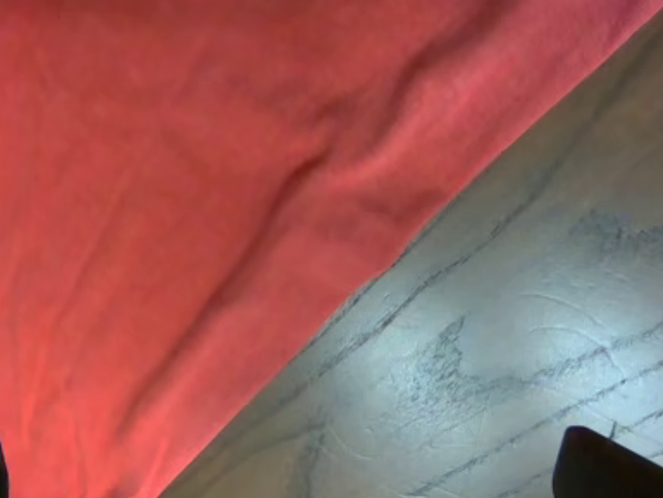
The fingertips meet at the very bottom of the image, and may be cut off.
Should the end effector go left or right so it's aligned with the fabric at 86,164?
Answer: left
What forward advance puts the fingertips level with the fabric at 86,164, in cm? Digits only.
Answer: 13.2
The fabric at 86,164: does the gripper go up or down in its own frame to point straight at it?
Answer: up
